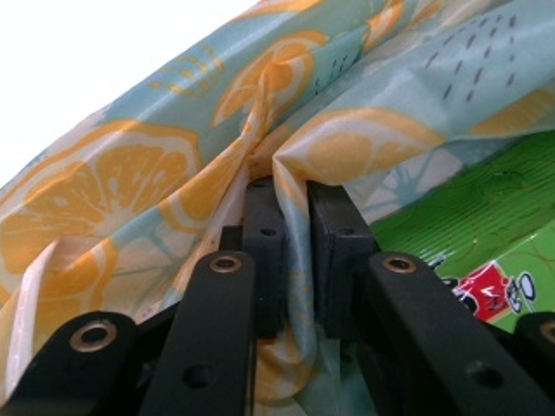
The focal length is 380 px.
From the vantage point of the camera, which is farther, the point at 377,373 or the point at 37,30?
the point at 37,30

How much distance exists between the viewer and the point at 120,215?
0.270ft

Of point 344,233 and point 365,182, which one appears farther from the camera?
point 365,182

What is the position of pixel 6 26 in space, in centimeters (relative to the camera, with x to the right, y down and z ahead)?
(-10.6, -7.1, 14.3)

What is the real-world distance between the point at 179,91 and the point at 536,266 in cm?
8.8

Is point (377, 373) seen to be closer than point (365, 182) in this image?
Yes

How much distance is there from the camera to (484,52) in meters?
0.077

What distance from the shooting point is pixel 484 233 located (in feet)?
0.297

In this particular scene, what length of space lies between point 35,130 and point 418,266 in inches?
5.13

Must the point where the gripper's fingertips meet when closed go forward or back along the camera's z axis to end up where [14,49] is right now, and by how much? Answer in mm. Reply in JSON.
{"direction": "forward", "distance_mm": 28}

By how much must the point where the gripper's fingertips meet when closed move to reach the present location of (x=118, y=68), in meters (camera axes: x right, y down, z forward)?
(-0.064, -0.053, 0.023)

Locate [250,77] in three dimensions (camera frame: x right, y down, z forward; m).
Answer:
(-0.006, -0.031, 0.090)

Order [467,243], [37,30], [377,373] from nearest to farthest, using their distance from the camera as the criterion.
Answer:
[377,373], [467,243], [37,30]

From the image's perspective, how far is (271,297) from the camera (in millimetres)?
74

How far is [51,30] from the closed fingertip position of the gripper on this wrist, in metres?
0.122

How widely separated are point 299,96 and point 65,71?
3.80 inches

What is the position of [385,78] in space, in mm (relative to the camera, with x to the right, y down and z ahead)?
(22, -27, 79)

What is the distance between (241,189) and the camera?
0.284 ft

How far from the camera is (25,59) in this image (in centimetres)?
13.8

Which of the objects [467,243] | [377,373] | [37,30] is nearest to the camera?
[377,373]

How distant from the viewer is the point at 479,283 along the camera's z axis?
8.2 centimetres

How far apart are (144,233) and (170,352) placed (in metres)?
0.042

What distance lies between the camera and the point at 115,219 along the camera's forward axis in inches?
3.23

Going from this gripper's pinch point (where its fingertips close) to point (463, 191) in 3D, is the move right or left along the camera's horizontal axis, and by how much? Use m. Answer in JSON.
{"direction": "right", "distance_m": 0.044}

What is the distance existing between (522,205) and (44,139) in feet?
0.478

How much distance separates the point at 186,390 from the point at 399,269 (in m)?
0.041

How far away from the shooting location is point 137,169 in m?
0.082
